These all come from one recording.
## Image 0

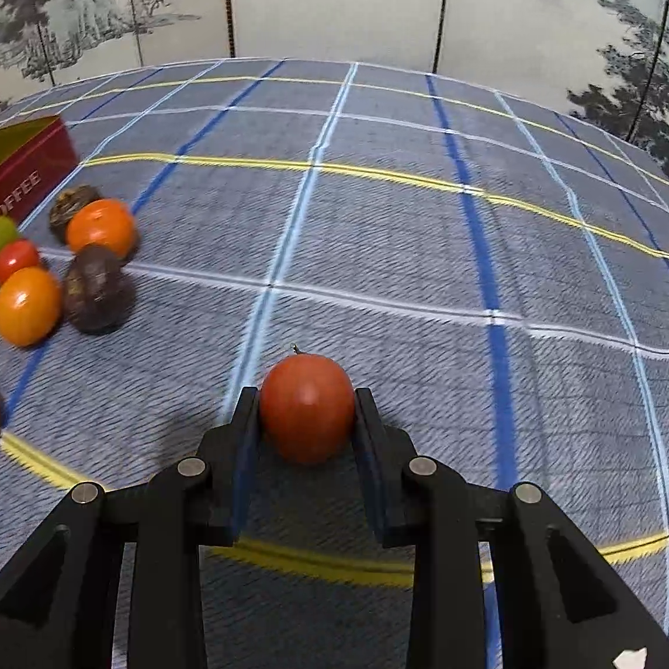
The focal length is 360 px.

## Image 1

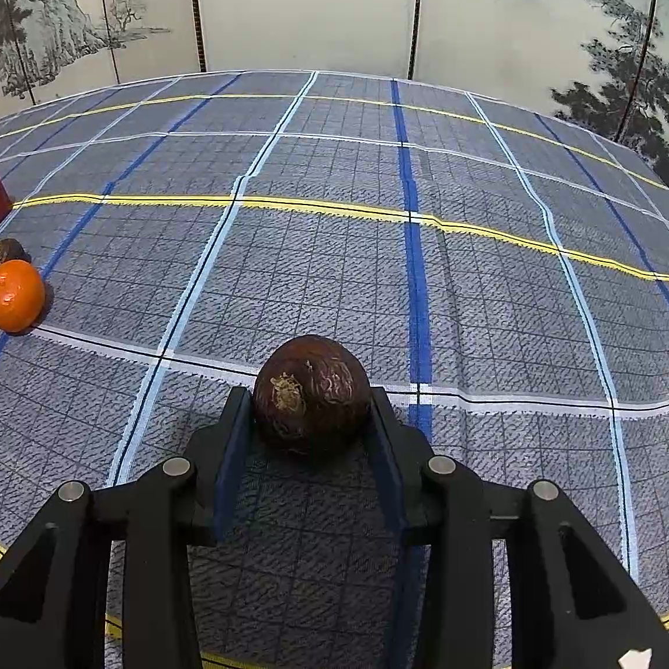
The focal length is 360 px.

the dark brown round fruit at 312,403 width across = 0.035 m
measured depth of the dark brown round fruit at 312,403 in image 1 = 0.099 m
